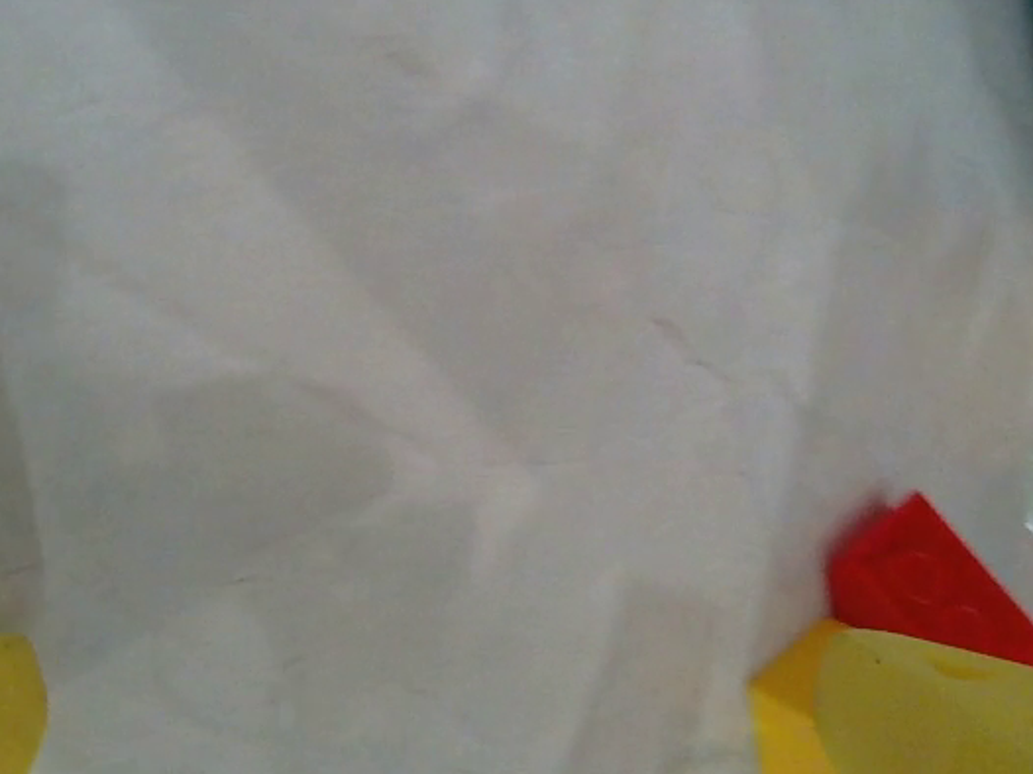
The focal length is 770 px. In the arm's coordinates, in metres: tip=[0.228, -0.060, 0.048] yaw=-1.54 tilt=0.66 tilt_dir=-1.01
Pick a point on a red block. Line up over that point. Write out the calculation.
Red block: at (906, 576)
Where the gripper would land: (317, 593)
Error right in the image ≈ 0.148 m
Error up in the image ≈ -0.026 m, after correcting for the viewing angle (in raw pixels, the point is above the landing spot)
Image right, in the arm's axes = (cos(yaw), sin(yaw)) = (cos(-1.54), sin(-1.54)) = (0.031, -1.000)
Image up, in the arm's axes = (-sin(yaw), cos(yaw)) = (1.000, 0.031)
Move = error right * image right + error up * image up = 0.148 * (0.031, -1.000) + (-0.026) * (1.000, 0.031) = (-0.021, -0.149) m
Target = tip + move = (0.228, -0.060) + (-0.021, -0.149) = (0.207, -0.209) m
Length of the move = sqrt((-0.021)^2 + (-0.149)^2) = 0.150 m
Lined up already (within 0.02 m)? 0.150 >= 0.02, so no
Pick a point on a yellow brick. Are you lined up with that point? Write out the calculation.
Yellow brick: at (796, 769)
Where the gripper would land: (317, 593)
Error right in the image ≈ 0.115 m
Error up in the image ≈ -0.068 m
Image right, in the arm's axes = (cos(yaw), sin(yaw)) = (cos(-1.54), sin(-1.54)) = (0.031, -1.000)
Image up, in the arm's axes = (-sin(yaw), cos(yaw)) = (1.000, 0.031)
Move = error right * image right + error up * image up = 0.115 * (0.031, -1.000) + (-0.068) * (1.000, 0.031) = (-0.064, -0.117) m
Target = tip + move = (0.228, -0.060) + (-0.064, -0.117) = (0.164, -0.177) m
Length of the move = sqrt((-0.064)^2 + (-0.117)^2) = 0.133 m
Lined up (within 0.02 m)? 0.133 >= 0.02, so no
